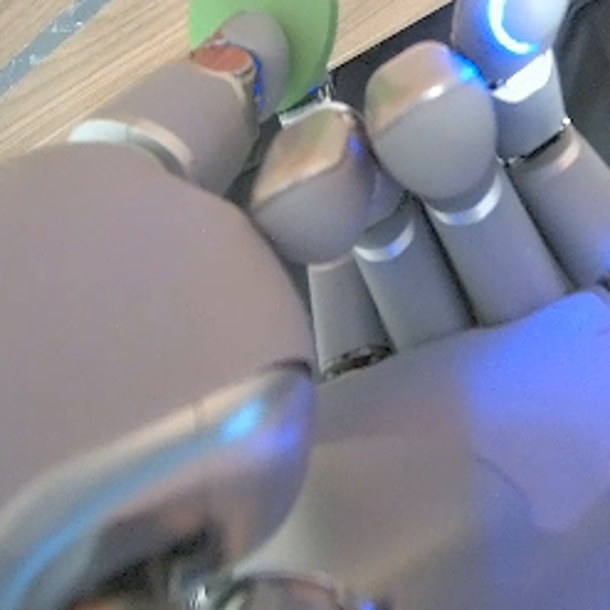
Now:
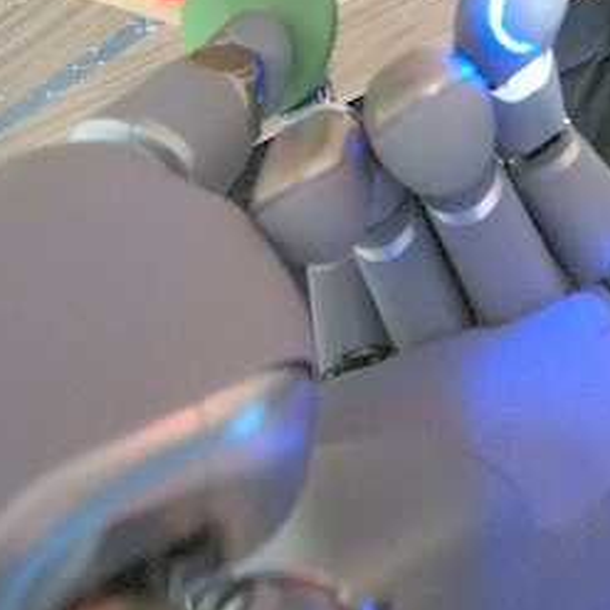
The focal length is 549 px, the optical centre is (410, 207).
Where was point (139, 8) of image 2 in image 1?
out of view
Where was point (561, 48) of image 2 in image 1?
hidden
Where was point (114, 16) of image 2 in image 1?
out of view
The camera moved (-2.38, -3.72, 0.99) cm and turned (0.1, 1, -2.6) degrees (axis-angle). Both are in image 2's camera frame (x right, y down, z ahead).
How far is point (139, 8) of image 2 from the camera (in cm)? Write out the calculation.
In image 1: out of view, so can't triangulate
Estimated depth: about 15.9 cm
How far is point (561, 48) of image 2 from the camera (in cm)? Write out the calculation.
In image 1: hidden, so can't triangulate
Estimated depth: about 52.4 cm
